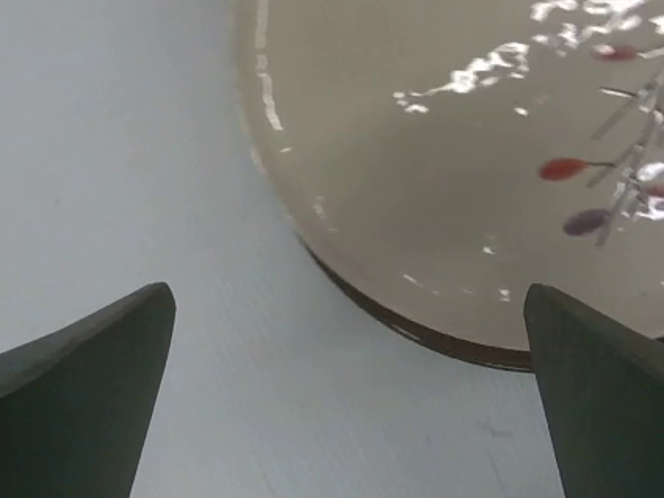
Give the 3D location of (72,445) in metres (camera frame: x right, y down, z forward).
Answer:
(-0.042, 0.032, 0.102)

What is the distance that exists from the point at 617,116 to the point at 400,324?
10.2cm

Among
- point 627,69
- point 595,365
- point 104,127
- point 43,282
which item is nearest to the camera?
point 595,365

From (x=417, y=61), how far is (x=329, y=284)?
3.95 inches

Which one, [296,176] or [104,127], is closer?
[296,176]

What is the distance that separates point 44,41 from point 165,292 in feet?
0.658

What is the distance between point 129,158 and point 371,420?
162mm

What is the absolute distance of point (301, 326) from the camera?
0.269m

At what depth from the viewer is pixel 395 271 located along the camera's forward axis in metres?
0.224

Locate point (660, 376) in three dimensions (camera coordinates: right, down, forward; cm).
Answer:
(4.7, 1.8, 8.7)

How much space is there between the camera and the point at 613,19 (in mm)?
182

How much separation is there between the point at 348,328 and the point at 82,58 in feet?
0.574

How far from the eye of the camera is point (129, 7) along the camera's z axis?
271 millimetres

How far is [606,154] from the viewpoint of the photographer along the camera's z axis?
19.2cm

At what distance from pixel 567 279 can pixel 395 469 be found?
0.116 metres

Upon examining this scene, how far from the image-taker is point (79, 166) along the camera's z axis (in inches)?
11.60

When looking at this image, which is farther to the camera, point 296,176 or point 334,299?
point 334,299

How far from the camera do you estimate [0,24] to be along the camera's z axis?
29.7 cm

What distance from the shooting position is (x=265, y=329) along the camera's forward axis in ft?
0.902

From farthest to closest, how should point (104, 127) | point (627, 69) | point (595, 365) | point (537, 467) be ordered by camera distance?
1. point (104, 127)
2. point (537, 467)
3. point (627, 69)
4. point (595, 365)

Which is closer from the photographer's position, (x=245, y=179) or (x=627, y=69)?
(x=627, y=69)

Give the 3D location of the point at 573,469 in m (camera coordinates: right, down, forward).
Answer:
(0.047, 0.043, 0.118)

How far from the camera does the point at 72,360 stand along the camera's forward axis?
0.101 meters
